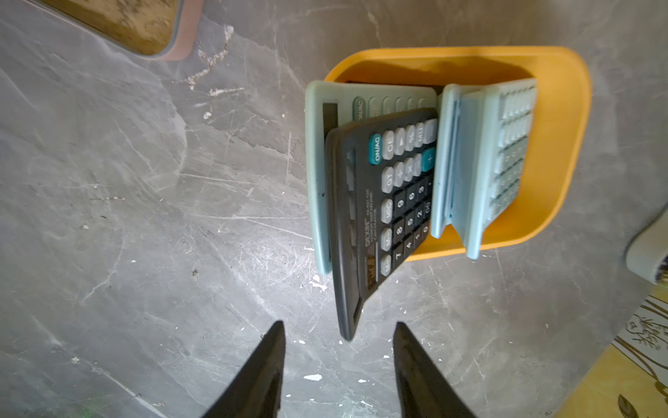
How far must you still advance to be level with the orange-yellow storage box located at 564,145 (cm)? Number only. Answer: 15.9
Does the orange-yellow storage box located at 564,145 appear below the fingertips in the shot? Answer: no
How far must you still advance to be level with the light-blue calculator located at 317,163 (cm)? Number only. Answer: 6.4
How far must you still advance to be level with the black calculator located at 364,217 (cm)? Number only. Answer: 6.2
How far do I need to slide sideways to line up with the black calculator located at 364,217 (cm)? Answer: 1.8 to the right
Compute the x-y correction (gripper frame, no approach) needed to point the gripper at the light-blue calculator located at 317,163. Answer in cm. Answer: 1.0 to the left; 4.8 up
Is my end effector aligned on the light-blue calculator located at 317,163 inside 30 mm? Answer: no
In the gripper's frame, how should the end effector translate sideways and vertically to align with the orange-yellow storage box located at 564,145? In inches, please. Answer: 8.6 to the right; 1.3 up
